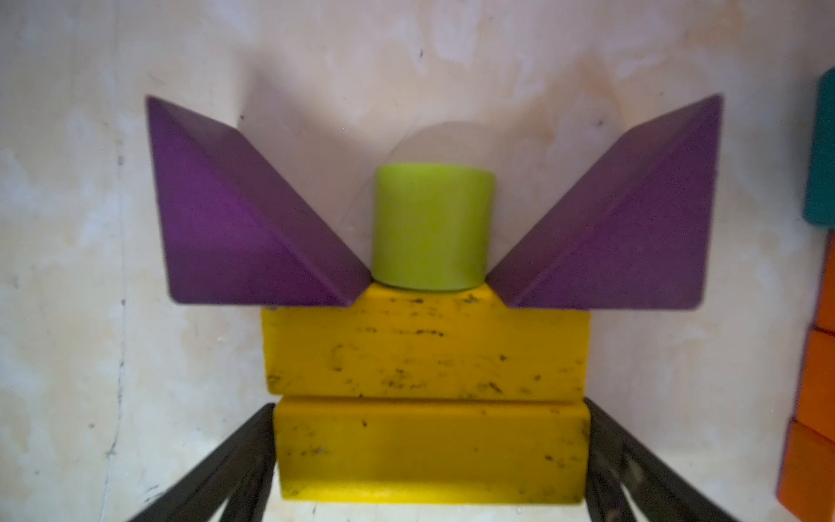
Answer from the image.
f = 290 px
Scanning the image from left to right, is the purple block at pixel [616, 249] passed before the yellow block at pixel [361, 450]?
no
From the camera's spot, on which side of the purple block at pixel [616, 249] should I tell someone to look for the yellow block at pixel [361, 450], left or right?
left
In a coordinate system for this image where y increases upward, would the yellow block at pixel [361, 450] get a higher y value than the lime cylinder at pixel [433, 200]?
no
